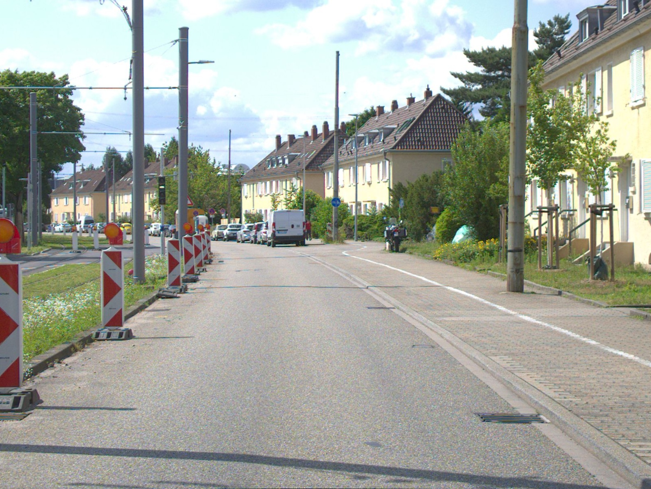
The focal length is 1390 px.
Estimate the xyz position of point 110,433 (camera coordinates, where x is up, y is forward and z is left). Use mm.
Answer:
(-1303, 9663, 1491)

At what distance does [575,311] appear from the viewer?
70.9 ft

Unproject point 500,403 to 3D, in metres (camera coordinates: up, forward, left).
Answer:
(-1.29, 11.47, -1.44)

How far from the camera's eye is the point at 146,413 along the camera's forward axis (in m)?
10.8

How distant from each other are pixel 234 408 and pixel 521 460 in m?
2.84

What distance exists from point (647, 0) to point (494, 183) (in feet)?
25.2

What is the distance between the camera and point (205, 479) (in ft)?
25.8

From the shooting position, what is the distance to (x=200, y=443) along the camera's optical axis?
30.2ft

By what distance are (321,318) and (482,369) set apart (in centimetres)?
672

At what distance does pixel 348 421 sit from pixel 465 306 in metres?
13.4

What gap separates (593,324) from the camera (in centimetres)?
1902

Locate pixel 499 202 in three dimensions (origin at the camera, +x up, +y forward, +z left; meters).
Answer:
(1.35, 45.32, -5.66)

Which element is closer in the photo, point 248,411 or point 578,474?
point 578,474

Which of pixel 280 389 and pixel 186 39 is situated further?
pixel 186 39

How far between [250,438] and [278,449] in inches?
17.2

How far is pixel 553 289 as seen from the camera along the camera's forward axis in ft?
91.2

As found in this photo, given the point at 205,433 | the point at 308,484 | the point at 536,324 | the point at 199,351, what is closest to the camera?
the point at 308,484

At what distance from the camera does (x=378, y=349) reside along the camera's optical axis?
15882 mm

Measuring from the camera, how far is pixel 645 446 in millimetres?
9012

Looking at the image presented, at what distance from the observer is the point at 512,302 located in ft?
79.4

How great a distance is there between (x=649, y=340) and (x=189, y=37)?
4610 centimetres

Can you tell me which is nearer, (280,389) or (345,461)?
(345,461)

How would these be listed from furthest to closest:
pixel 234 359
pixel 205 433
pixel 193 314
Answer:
pixel 193 314 > pixel 234 359 > pixel 205 433
